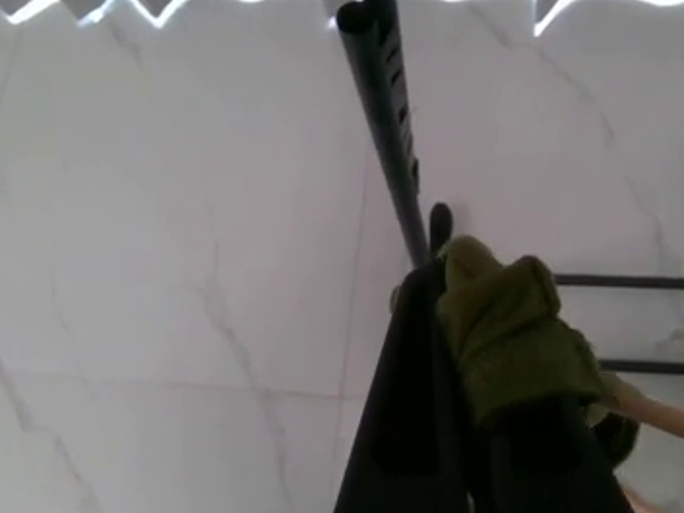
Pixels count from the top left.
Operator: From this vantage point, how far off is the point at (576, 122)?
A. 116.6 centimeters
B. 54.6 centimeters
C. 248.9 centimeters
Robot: A
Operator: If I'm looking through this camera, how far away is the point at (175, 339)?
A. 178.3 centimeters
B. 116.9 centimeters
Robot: B
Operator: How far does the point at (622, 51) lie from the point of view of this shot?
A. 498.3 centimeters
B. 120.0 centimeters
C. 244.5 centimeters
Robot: B
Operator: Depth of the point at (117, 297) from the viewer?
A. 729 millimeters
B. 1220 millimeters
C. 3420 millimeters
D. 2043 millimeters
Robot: B
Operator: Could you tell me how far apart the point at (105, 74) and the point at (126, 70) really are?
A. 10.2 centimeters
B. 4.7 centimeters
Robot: B
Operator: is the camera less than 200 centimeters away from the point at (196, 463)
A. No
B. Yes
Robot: B
